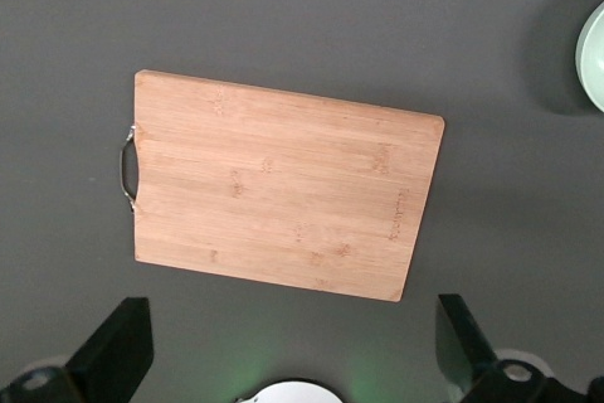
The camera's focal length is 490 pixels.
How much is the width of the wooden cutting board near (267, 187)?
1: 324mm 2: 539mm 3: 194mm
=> 1: 324mm
